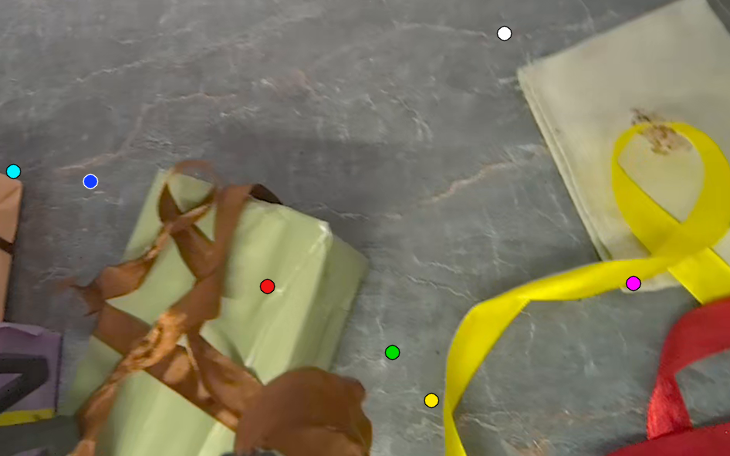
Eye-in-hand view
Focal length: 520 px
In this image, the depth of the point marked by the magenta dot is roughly 29 cm.
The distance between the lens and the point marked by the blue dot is 40 cm.
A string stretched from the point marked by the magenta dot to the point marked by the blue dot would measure 38 cm.
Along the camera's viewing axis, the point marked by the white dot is 34 cm out.
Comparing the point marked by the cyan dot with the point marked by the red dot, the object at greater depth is the point marked by the cyan dot.
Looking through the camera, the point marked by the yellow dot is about 31 cm away.
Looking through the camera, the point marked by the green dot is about 32 cm away.
